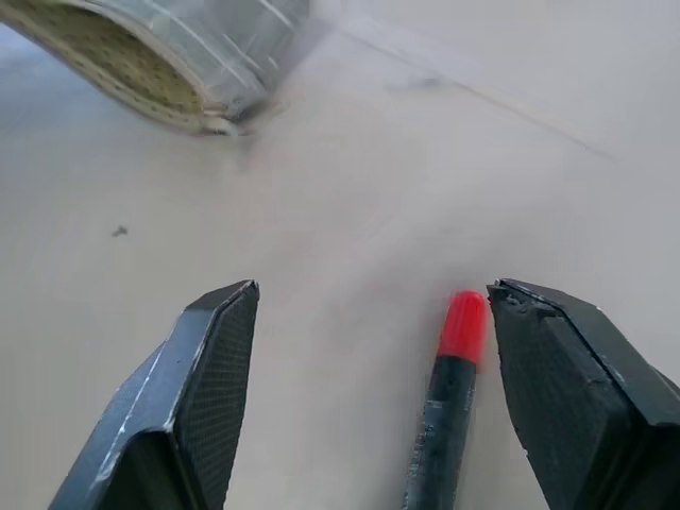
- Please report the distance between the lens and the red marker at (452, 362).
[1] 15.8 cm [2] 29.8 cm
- 1
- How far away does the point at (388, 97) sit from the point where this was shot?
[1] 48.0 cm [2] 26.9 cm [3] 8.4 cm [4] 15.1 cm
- 2
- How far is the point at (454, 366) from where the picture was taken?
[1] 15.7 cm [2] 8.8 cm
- 1
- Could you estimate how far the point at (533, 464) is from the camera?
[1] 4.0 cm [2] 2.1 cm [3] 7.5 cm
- 3
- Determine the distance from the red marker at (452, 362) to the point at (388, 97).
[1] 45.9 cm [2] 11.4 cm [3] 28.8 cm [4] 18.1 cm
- 4
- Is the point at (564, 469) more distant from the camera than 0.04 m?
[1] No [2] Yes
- 2
